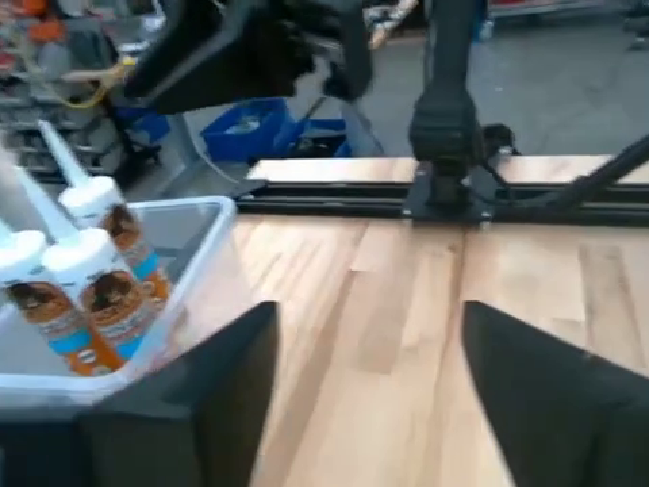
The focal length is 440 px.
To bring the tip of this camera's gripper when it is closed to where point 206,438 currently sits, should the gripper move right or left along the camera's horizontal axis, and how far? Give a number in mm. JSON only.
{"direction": "left", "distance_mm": 29}

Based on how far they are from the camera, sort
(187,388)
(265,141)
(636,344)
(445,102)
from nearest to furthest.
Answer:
1. (187,388)
2. (636,344)
3. (445,102)
4. (265,141)

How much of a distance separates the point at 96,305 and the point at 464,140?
0.430 meters

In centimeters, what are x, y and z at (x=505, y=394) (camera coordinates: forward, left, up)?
(8.4, -3.5, -3.0)

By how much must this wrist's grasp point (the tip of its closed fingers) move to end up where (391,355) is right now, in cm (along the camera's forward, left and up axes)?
(35.8, -6.0, -10.0)

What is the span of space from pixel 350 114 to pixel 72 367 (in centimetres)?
217.8

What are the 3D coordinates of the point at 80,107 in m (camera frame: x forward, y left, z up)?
(2.620, 1.449, 0.807)

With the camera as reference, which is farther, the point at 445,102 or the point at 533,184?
the point at 533,184

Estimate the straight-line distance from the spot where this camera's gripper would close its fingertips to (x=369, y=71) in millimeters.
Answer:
172

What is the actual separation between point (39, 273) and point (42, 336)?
70 mm

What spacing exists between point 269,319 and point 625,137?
282.6cm

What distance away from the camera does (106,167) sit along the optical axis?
117.14 inches

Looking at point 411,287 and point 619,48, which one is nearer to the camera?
point 411,287

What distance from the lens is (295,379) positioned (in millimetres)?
470

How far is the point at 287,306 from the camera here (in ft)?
1.841

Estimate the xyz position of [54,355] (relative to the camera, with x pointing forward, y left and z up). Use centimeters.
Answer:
(45.0, 27.6, -11.4)

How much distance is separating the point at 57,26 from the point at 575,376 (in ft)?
10.399

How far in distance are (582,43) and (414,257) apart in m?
3.976

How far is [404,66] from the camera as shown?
149.81 inches

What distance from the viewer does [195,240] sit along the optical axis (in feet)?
1.819

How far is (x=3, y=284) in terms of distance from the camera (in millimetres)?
357

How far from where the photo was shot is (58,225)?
0.334m

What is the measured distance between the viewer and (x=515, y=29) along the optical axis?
4.215 m

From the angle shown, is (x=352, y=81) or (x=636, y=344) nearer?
(x=352, y=81)

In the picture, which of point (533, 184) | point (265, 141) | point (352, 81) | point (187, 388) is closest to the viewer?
point (187, 388)

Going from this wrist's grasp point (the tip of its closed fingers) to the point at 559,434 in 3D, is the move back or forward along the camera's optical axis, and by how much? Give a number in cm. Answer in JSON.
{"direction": "back", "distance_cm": 4.1}

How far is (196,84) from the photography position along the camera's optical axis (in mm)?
240
